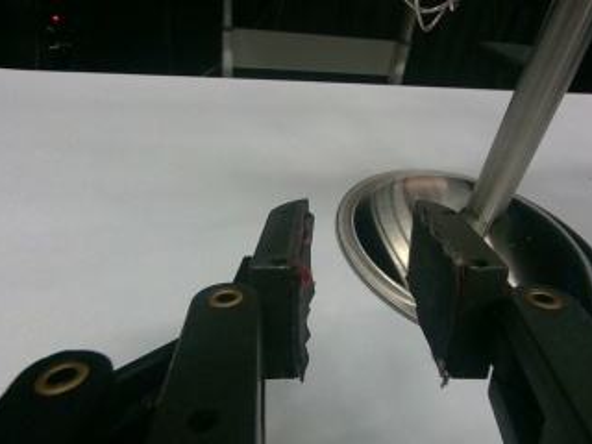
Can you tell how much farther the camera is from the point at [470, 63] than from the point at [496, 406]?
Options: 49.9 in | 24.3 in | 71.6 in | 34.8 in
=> 71.6 in
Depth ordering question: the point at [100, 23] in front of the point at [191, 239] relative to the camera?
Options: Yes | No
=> No
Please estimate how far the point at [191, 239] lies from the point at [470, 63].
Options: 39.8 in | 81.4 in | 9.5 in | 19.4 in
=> 81.4 in
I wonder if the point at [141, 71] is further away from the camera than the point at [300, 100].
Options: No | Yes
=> Yes
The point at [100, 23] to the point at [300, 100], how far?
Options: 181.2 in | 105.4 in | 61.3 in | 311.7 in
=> 61.3 in
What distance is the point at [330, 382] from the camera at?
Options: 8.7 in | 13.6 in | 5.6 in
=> 5.6 in
